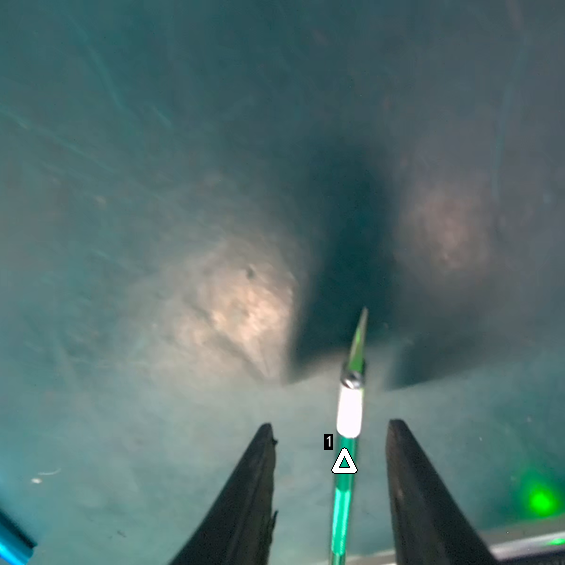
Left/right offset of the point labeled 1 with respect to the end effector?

0.007 meters to the right.

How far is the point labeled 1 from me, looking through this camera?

~0.119 meters.

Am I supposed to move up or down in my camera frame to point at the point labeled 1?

Down.

